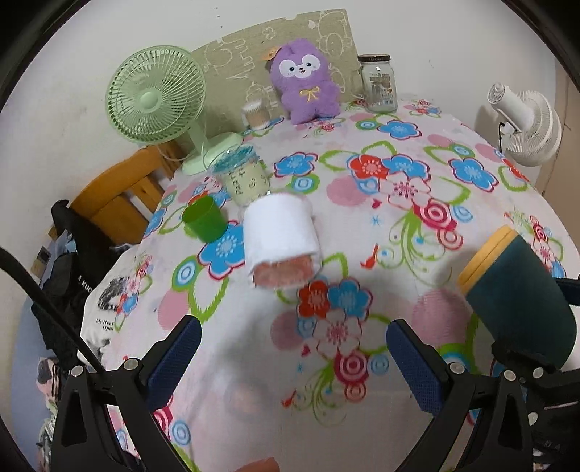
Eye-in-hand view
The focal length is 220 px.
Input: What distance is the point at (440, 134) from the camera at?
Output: 0.302 m
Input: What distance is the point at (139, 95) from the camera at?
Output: 0.255 m
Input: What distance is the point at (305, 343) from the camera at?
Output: 0.179 m
